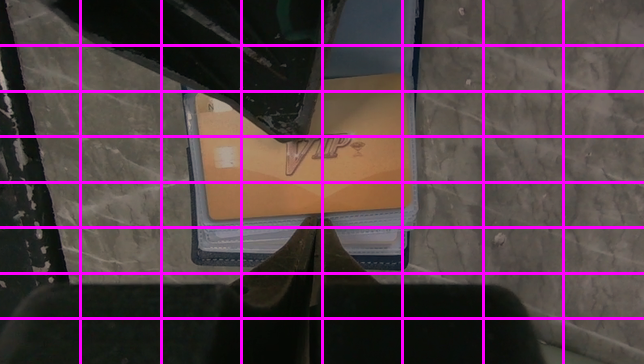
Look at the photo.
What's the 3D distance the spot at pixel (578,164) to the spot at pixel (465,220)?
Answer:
Roughly 2 inches.
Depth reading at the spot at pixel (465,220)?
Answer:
Roughly 6 inches.
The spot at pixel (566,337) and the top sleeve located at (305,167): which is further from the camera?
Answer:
The spot at pixel (566,337).
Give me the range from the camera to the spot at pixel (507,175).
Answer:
Roughly 6 inches.
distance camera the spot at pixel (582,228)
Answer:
Roughly 6 inches.
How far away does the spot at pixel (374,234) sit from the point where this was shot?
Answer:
Roughly 6 inches.
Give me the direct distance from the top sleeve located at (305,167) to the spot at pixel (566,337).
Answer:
Roughly 6 inches.
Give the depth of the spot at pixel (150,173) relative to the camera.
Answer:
Roughly 7 inches.
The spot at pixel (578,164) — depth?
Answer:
Roughly 6 inches.
